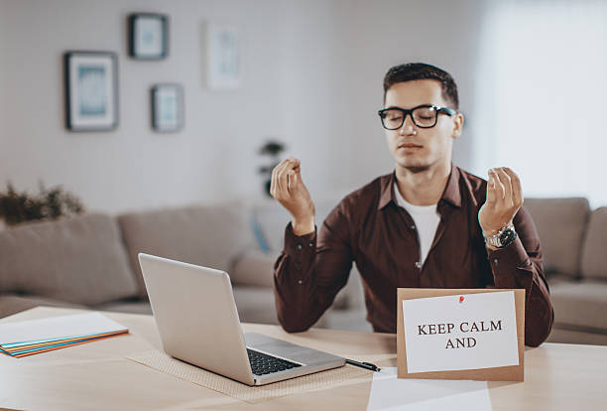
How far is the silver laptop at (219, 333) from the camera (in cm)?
231.5
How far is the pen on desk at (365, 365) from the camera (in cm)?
233.7
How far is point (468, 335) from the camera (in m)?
2.256
